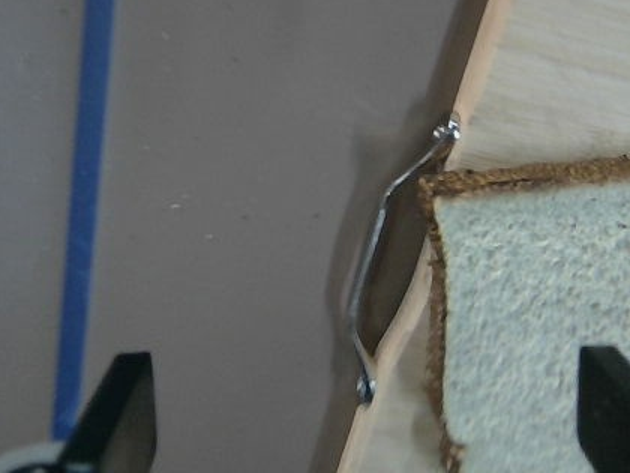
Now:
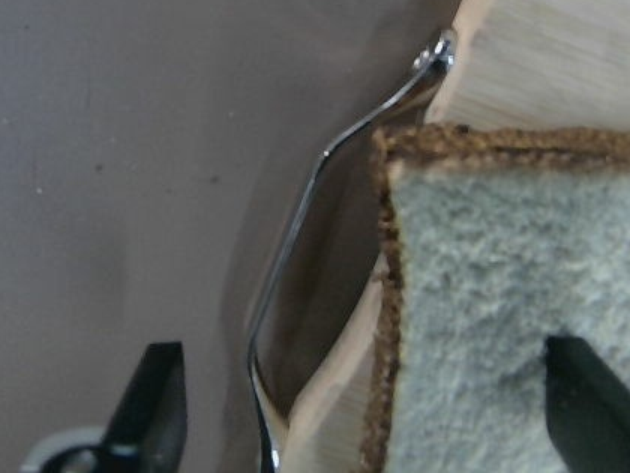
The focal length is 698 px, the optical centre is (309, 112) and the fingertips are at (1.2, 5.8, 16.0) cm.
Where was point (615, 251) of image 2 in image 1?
[563, 231]
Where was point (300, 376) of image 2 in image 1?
[379, 330]
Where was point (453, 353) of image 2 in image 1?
[478, 302]
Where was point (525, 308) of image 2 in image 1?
[517, 271]
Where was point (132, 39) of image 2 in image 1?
[262, 138]
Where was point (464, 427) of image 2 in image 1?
[488, 345]
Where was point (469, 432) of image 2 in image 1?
[491, 348]
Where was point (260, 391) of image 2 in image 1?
[358, 341]
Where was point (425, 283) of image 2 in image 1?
[458, 263]
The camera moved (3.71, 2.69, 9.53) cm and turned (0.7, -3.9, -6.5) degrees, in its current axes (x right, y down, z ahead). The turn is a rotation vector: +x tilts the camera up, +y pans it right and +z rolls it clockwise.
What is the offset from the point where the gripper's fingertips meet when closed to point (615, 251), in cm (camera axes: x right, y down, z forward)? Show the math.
Match in image 1: (563, 231)
Lens distortion: small
Without the rotation = (563, 231) rotated by (-0.7, 3.9, 6.5) degrees = (603, 275)
Parallax in y = 275 - 251 = 24 px
Pixels from centre = 275 - 112 = 163 px
Depth = (focal length * move down - pixels from centre * move ahead) / parallax = (698 * 2.69 - 163 * 9.53) / 24 = (1877.62 - 1553.39) / 24 = 324.23 / 24 = 13.5 cm
Right of the camera = (x - centre x) * depth / focal length = (615 - 309) * 13.5 / 698 = 5.9 cm
Down from the camera = (y - centre y) * depth / focal length = (251 - 112) * 13.5 / 698 = 2.7 cm
Offset = (right, down, depth) - fingertips = (5.9, 2.7, 13.5) - (1.2, 5.8, 16.0) = (4.7, -3.1, -2.5) cm
Between the fingers? no
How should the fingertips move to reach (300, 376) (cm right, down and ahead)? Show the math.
Match in image 1: (379, 330)
Lens distortion: small
Without the rotation = (379, 330) rotated by (-0.7, 3.9, 6.5) degrees = (402, 350)
Parallax in x = 402 - 300 = 102 px
Pixels from centre = 402 - 309 = 93 px
Depth = (focal length * move right - pixels from centre * move ahead) / parallax = (698 * 3.71 - 93 * 9.53) / 102 = (2589.58 - 886.29) / 102 = 1703.29 / 102 = 16.7 cm
Right of the camera = (x - centre x) * depth / focal length = (300 - 309) * 16.7 / 698 = -0.2 cm
Down from the camera = (y - centre y) * depth / focal length = (376 - 112) * 16.7 / 698 = 6.3 cm
Offset = (right, down, depth) - fingertips = (-0.2, 6.3, 16.7) - (1.2, 5.8, 16.0) = (-1.4, 0.5, 0.7) cm
Between the fingers? maybe
